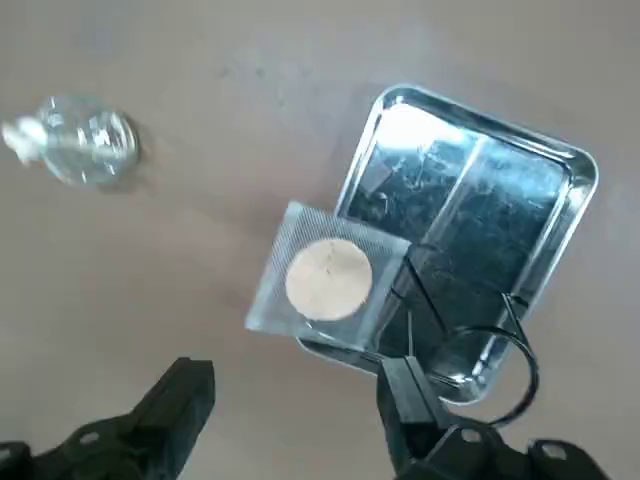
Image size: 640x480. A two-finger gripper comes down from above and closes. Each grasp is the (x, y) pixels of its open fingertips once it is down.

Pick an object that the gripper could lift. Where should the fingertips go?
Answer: [[483, 401], [521, 420]]

